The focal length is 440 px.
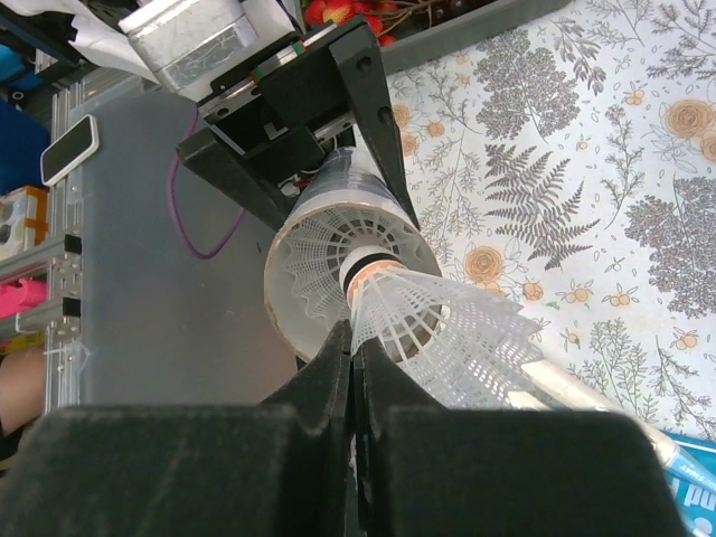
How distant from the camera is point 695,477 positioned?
1.118 feet

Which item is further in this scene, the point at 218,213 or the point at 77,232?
the point at 77,232

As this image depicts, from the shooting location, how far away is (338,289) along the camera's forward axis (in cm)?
18.2

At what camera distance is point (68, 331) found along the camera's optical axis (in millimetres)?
700

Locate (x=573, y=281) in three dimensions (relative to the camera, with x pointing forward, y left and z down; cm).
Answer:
(42.9, -21.1, 0.8)

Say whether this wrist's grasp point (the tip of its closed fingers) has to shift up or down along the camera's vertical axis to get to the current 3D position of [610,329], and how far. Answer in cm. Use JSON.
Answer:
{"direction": "down", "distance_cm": 3.3}

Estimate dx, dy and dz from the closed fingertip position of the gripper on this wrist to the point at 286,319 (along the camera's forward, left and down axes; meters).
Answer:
(0.025, 0.027, -0.001)

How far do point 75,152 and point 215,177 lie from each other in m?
0.711

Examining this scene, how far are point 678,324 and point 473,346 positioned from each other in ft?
1.114

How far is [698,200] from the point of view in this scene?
402mm

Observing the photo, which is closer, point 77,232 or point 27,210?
point 77,232

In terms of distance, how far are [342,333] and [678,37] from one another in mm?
516

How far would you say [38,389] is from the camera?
843 millimetres

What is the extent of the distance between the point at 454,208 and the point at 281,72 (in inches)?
12.53

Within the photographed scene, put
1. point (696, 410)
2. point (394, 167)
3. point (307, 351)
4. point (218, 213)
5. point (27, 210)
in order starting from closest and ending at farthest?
point (307, 351)
point (394, 167)
point (696, 410)
point (218, 213)
point (27, 210)

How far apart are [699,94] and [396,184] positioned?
14.51 inches

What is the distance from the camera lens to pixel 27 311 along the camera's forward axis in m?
0.721

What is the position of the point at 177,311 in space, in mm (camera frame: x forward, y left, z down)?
(621, 256, 54)

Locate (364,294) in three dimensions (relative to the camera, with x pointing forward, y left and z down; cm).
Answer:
(15.1, -0.2, 0.7)

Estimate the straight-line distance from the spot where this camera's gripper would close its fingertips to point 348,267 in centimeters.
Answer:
2.8

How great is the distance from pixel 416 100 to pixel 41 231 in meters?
2.044

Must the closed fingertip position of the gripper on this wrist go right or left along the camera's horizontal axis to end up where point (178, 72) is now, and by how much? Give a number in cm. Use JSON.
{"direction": "left", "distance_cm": 6.6}

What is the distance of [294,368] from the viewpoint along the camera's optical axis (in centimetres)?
53.0

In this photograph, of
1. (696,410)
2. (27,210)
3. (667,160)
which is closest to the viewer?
(696,410)

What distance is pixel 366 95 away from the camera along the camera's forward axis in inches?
8.72

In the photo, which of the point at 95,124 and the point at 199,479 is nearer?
the point at 199,479

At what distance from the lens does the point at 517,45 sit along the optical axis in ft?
1.643
